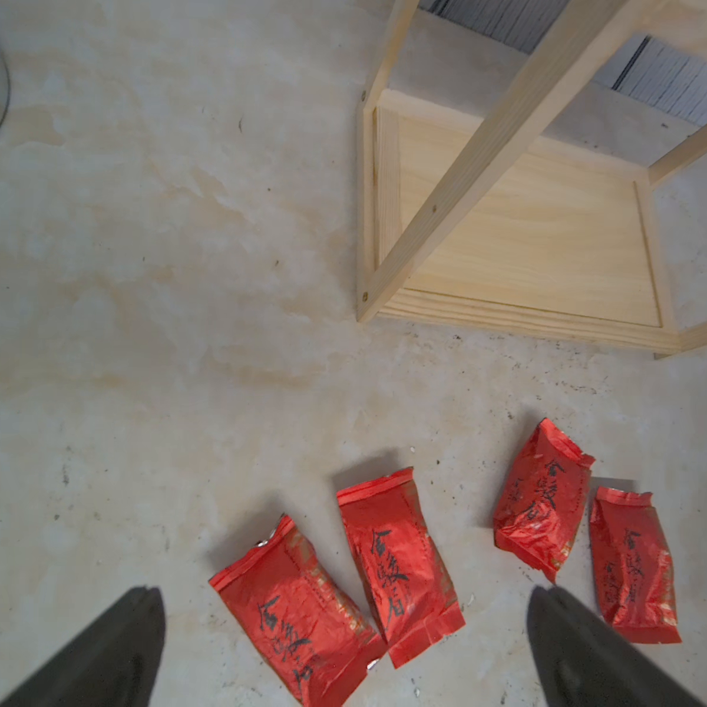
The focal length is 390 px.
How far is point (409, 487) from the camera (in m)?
0.262
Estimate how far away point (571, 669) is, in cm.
7.5
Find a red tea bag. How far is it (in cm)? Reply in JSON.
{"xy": [539, 511], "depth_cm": 26.8}
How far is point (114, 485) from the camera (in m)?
0.225
